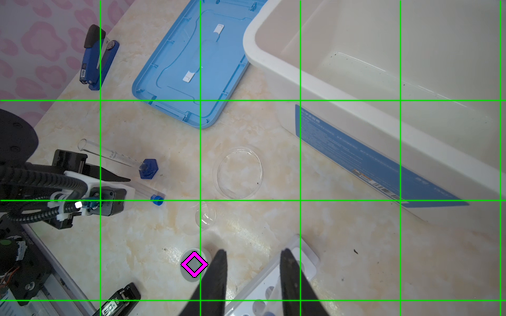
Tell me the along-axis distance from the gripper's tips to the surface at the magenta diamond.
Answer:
4.7 in.
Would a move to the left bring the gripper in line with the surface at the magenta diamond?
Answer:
Yes.
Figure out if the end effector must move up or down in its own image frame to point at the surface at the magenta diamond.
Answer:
Down.
